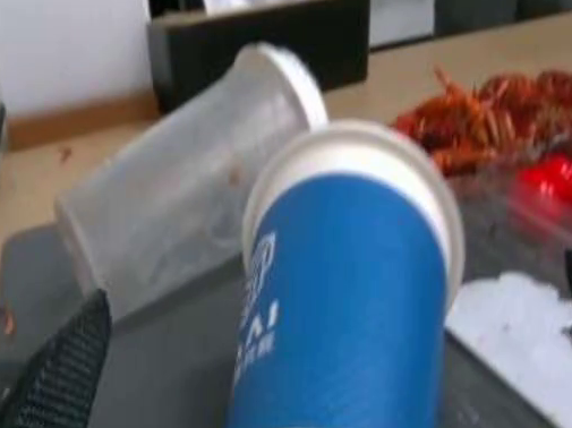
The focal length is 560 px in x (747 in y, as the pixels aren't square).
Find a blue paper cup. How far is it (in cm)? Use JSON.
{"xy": [351, 219], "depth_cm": 19.1}
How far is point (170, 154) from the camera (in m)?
0.292
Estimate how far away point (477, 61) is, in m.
0.677
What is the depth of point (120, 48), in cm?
57.5
